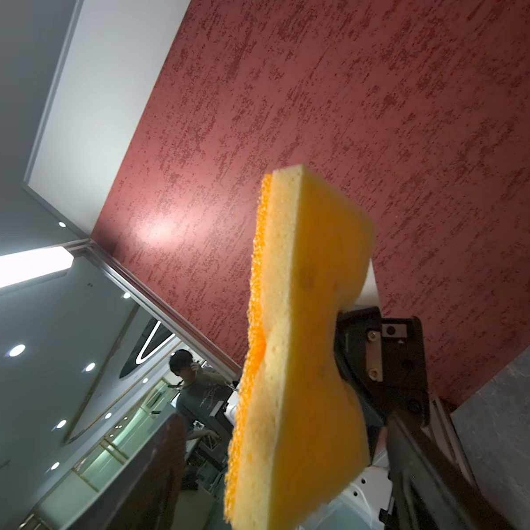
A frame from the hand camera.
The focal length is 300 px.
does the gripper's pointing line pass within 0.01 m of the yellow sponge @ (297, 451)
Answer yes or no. no
